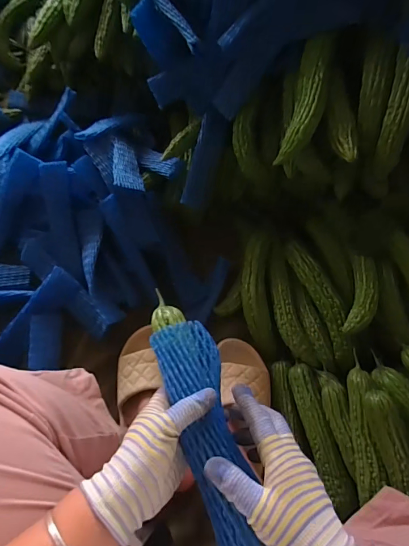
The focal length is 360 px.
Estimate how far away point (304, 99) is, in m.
0.535
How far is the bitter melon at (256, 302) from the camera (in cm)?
70.0
